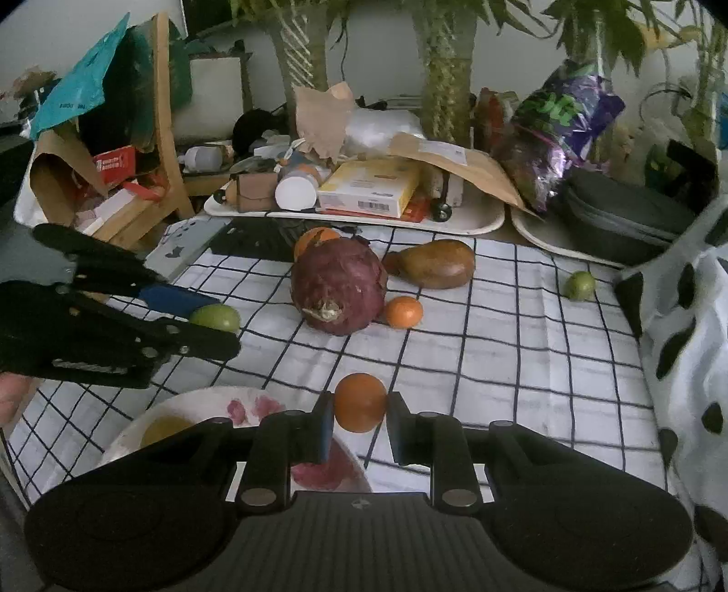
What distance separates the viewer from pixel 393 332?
0.28 meters

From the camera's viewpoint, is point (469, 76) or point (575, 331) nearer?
point (575, 331)

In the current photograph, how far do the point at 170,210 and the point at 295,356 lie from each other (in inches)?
29.37

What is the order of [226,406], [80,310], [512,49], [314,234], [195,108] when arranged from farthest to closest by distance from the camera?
[195,108]
[512,49]
[314,234]
[226,406]
[80,310]

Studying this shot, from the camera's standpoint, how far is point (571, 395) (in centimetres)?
21.9

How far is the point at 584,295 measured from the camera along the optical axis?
0.28 m

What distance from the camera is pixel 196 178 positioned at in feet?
2.78

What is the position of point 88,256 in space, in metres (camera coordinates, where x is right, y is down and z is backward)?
(-0.162, -0.026, -0.153)

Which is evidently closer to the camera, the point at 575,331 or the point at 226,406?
the point at 226,406

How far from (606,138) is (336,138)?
15.65 inches

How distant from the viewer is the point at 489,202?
0.42 m

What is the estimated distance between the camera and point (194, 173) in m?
0.85

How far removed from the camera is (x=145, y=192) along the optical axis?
0.68 metres

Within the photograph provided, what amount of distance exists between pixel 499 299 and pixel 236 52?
1078 millimetres

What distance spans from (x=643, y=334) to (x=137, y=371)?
38.0 cm

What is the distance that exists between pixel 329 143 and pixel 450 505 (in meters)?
0.47

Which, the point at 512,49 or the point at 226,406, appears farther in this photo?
the point at 512,49

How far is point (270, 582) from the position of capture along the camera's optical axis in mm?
34

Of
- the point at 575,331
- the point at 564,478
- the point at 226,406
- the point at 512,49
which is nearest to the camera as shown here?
the point at 564,478

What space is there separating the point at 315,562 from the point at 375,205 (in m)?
0.40

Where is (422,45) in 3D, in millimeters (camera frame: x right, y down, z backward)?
(83, -355, -384)

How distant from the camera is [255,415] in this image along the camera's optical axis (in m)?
0.21

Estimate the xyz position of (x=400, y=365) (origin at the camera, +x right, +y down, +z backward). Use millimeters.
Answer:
(28, 53, -258)
